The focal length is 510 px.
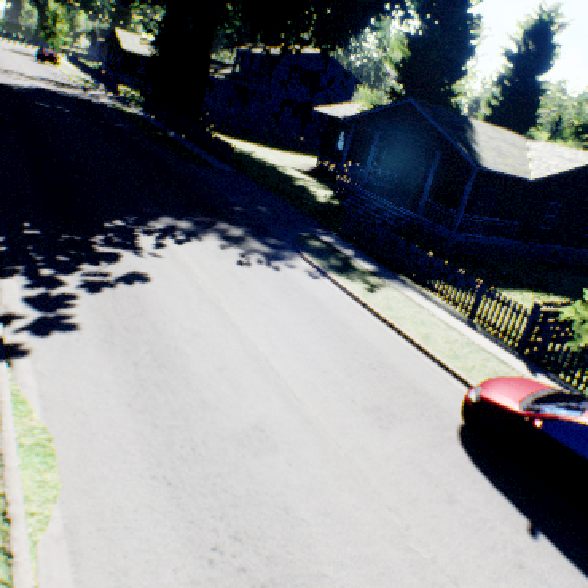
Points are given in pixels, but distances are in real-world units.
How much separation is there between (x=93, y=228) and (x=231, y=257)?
396 centimetres

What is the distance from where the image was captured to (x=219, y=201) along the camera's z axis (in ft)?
71.7

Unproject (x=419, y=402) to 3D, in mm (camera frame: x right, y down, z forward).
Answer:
(2617, 2180, 10619)

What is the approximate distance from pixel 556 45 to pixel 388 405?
38712mm

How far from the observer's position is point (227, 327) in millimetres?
11619

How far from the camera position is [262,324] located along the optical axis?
12.2m

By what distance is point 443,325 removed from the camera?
48.1ft

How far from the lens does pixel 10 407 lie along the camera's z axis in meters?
7.77

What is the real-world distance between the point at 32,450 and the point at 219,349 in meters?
3.93

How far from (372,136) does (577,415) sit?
30529mm

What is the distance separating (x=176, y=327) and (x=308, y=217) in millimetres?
13451

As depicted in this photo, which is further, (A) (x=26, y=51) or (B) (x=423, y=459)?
(A) (x=26, y=51)

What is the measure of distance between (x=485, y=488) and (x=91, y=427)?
6.17 meters

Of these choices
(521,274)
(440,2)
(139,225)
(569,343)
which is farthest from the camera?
(440,2)

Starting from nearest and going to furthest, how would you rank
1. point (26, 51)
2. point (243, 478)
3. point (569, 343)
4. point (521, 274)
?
point (243, 478)
point (569, 343)
point (521, 274)
point (26, 51)

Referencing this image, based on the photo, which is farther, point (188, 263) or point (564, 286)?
point (564, 286)

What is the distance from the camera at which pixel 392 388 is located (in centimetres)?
1090

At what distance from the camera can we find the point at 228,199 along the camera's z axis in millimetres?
22555

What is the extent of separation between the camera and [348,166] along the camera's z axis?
1223 inches

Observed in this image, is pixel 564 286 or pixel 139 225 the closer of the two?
pixel 139 225

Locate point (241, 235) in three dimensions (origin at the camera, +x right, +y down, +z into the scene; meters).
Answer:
(-1.80, -2.15, 18.21)

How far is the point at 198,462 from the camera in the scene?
7726 mm

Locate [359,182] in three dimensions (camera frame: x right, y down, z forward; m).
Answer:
(4.24, -7.26, 32.02)
